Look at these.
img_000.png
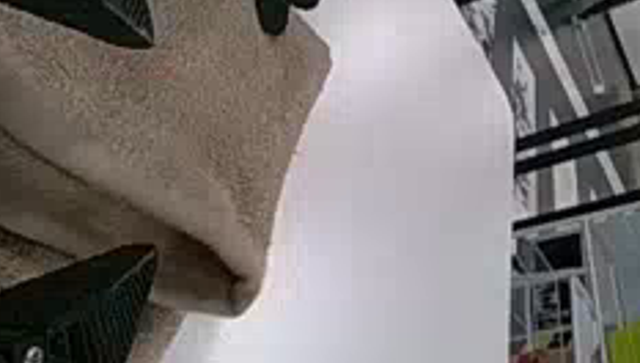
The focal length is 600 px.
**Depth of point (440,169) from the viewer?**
Around 49.5 cm.

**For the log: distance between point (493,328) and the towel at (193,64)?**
Around 34.9 cm.

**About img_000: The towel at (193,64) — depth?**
Around 26.8 cm.

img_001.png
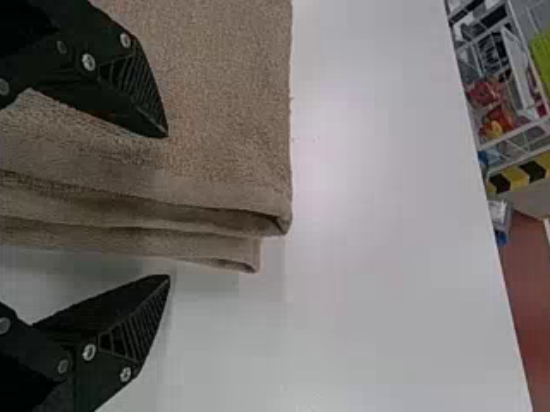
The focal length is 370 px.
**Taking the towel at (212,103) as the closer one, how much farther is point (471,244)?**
Around 15.2 cm.

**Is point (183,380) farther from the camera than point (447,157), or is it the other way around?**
Point (447,157).

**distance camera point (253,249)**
Around 21.5 cm.

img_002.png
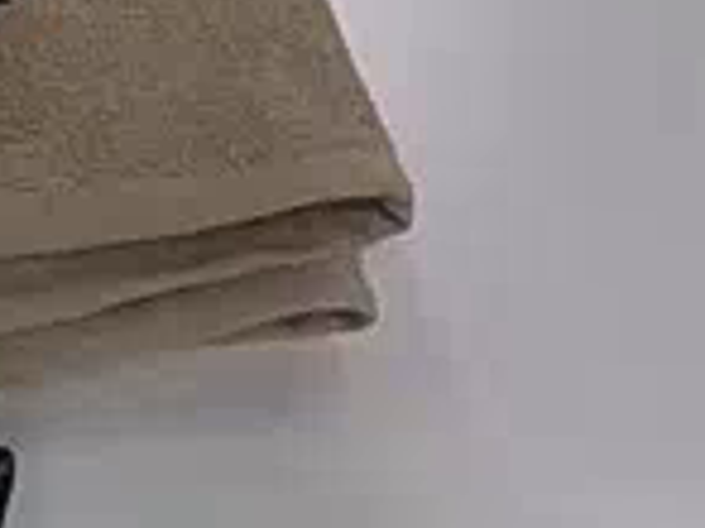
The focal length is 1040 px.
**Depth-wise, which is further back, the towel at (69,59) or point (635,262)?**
Point (635,262).

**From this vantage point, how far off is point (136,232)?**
Around 26.0 cm.

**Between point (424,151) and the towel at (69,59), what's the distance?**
Around 12.1 cm.

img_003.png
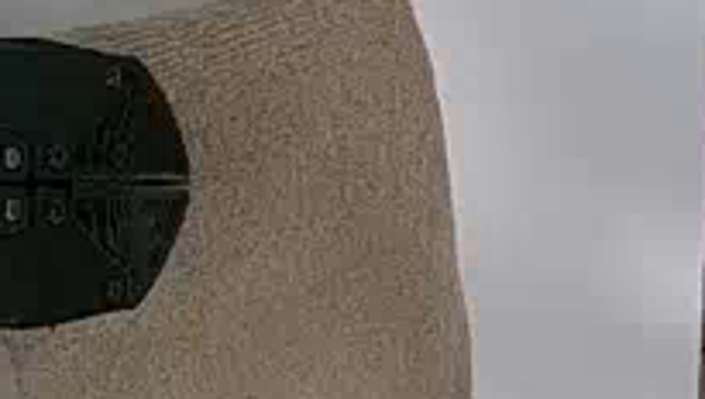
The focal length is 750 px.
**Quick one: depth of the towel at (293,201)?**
Around 23.3 cm.

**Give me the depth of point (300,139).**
Around 22.9 cm.

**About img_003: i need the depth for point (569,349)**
Around 45.2 cm.

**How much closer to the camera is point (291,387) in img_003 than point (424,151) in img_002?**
9.8 cm.

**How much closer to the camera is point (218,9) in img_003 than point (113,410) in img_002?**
5.7 cm.

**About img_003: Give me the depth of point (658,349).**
Around 57.4 cm.

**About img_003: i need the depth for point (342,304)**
Around 25.7 cm.

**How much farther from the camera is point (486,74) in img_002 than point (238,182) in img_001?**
17.5 cm.

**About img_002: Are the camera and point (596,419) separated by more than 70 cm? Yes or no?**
No.

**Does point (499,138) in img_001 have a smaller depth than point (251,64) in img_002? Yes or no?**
No.

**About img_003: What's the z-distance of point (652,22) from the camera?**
Around 41.2 cm.

